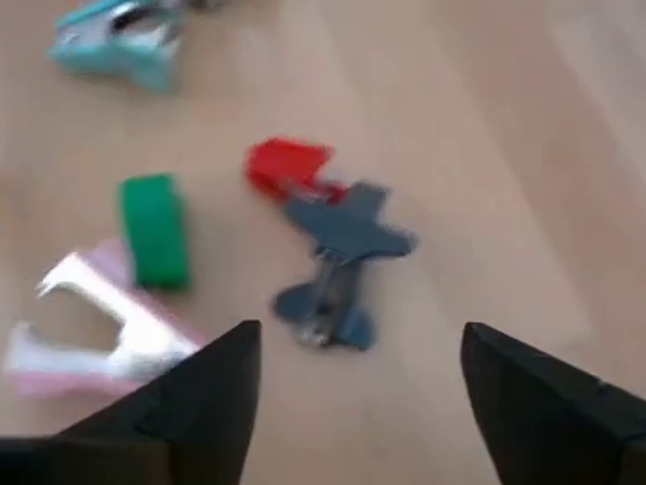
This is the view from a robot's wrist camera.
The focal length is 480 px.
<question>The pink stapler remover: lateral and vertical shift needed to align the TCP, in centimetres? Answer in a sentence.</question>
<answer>Pointing the fingers straight at the pink stapler remover calls for a shift of 9.1 cm left and 2.4 cm down.</answer>
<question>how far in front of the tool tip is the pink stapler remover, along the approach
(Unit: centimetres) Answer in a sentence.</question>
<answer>To be level with the pink stapler remover, the gripper must still advance 2.5 cm.</answer>
